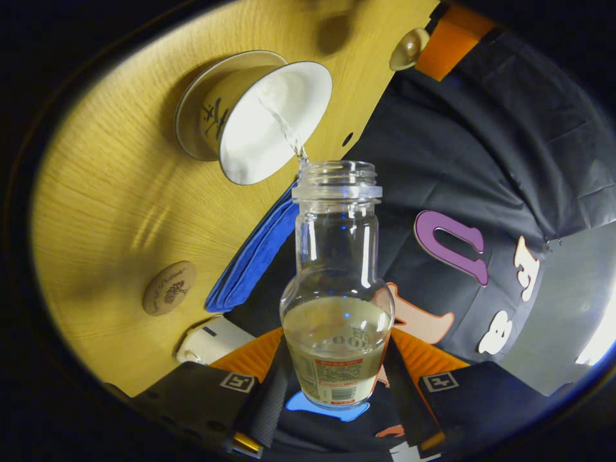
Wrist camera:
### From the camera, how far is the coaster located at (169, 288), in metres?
Approximately 0.215 metres

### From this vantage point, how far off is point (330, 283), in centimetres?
Approximately 9.2 centimetres

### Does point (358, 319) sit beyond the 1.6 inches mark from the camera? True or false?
True

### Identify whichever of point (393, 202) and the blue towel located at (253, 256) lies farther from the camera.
Point (393, 202)

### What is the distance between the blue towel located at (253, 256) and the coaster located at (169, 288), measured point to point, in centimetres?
Approximately 22.6 centimetres

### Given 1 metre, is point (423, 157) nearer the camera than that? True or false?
True

